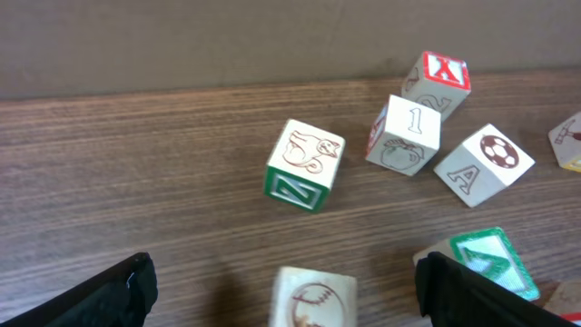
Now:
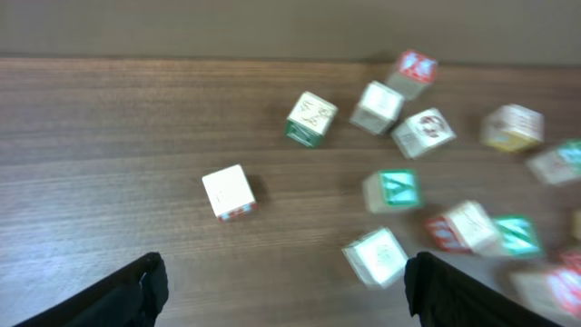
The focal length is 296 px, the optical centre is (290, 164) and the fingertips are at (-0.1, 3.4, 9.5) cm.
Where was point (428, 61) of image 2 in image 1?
[454, 63]
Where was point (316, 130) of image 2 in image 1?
[317, 180]
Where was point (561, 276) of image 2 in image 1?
out of view
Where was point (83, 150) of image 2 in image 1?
out of view
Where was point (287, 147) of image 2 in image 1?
[271, 216]
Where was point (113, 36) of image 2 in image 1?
out of view
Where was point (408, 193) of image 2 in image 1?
[513, 275]
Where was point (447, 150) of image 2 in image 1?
[519, 184]
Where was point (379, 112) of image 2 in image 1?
[413, 139]
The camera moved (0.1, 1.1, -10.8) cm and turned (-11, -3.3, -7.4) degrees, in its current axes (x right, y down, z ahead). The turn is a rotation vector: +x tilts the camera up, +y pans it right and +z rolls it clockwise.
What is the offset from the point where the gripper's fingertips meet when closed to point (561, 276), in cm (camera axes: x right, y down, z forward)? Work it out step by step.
In image 1: out of view, so can't triangulate
Depth by eye ≈ 22.3 cm
Right of the camera ≈ 20.7 cm
Down from the camera ≈ 8.6 cm
From the fingertips = (right, down, depth) − fingertips = (20.7, 8.6, 22.3) − (-0.1, 3.4, 9.5) = (20.8, 5.2, 12.8) cm
Would closing now pinch that exact spot? no
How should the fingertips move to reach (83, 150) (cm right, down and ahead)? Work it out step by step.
In image 1: out of view, so can't triangulate
Depth by eye ≈ 23.4 cm
Right of the camera ≈ -16.6 cm
Down from the camera ≈ -1.1 cm
From the fingertips = (right, down, depth) − fingertips = (-16.6, -1.1, 23.4) − (-0.1, 3.4, 9.5) = (-16.5, -4.5, 13.9) cm
Would closing now pinch that exact spot? no
